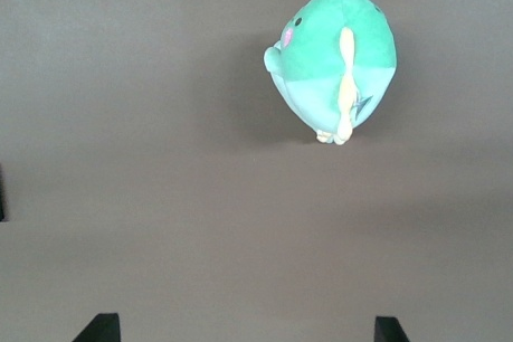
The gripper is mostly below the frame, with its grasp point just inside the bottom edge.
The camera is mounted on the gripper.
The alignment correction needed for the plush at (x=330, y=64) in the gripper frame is 54 mm to the right and 123 mm up.
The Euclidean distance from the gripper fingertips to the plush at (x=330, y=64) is 246 mm.
